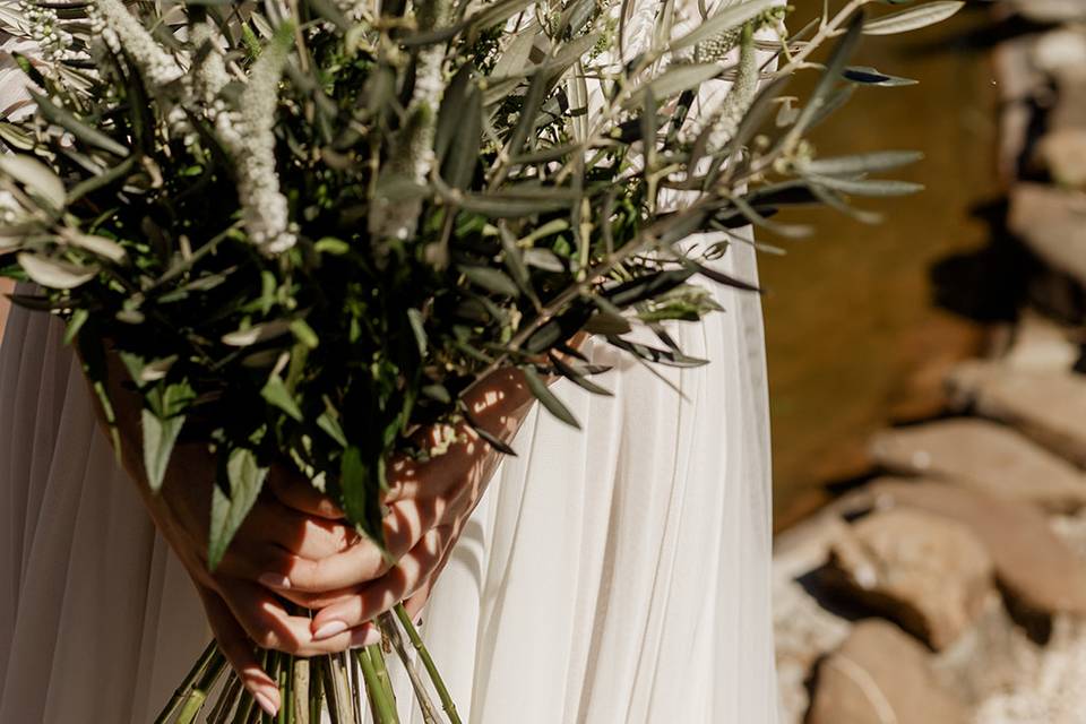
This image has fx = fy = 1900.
How far is it from the green stem at (x=382, y=673) over to the rock at (x=914, y=571)?
Roughly 113.0 centimeters in a straight line.
What is the depth value of the green stem at (x=382, y=673)?
I'd estimate 93.3 centimeters.
Point (x=79, y=480) from the silvery green leaf at (x=828, y=78), distance?
I get 51.6 centimeters.
In this picture, how far from the camera is the rock at (x=914, y=571)?
196.3 centimeters or so.
